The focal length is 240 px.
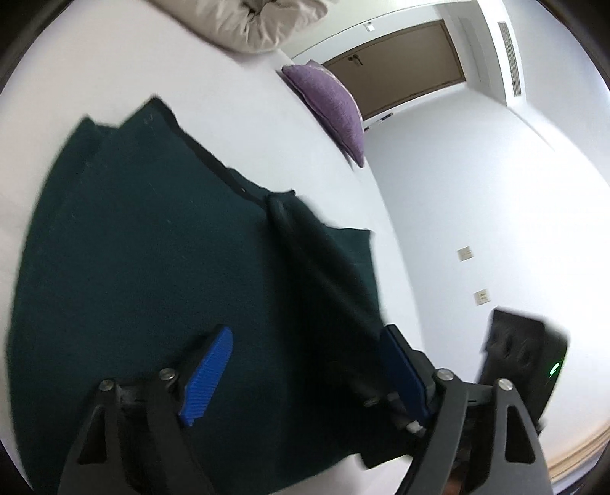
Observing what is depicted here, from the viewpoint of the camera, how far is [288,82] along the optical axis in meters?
0.55

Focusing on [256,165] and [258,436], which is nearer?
[258,436]

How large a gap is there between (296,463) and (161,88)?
14.30 inches

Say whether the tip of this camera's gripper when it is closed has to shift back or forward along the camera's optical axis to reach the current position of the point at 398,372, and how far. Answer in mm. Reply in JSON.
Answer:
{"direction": "back", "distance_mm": 47}

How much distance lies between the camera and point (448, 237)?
141.6 centimetres

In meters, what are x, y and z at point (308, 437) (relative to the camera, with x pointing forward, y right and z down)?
(0.151, 0.002, 0.142)

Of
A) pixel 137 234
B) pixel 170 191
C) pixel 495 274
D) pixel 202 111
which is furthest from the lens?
pixel 495 274

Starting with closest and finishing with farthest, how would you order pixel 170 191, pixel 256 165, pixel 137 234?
1. pixel 137 234
2. pixel 170 191
3. pixel 256 165

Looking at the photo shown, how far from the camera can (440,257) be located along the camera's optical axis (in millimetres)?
1404

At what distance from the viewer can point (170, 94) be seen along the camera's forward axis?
0.532 feet

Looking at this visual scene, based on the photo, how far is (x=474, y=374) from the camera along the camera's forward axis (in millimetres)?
1000

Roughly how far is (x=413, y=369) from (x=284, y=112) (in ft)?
1.64

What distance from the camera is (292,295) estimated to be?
20.3 cm

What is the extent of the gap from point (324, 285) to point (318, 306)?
17 millimetres

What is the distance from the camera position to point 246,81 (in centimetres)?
31.7

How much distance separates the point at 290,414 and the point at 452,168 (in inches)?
82.68

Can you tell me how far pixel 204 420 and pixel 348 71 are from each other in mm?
2766

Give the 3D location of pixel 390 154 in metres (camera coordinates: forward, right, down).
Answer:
(1.996, 0.836, -1.069)

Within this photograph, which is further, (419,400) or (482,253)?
(482,253)

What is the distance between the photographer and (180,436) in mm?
42

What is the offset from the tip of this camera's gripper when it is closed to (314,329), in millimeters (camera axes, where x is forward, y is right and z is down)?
(52, 8, 18)

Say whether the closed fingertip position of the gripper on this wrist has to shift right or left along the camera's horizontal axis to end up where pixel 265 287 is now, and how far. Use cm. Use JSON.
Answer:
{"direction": "left", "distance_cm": 3.2}

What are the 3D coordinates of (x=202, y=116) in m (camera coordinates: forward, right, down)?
(0.199, -0.112, -0.160)

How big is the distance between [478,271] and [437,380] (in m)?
1.57

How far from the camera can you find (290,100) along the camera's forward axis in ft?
1.58

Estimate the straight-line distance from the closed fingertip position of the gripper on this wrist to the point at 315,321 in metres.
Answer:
0.05

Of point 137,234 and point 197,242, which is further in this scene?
point 197,242
